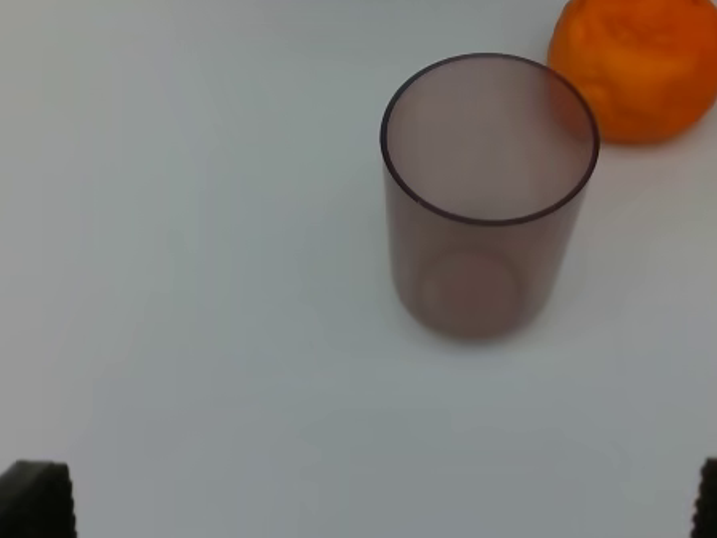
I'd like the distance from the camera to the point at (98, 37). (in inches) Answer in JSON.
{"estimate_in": 18.8}
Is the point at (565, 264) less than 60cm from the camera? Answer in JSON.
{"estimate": true}
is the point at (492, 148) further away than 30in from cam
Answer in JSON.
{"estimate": false}
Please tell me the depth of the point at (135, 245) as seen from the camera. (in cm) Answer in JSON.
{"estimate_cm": 42.0}
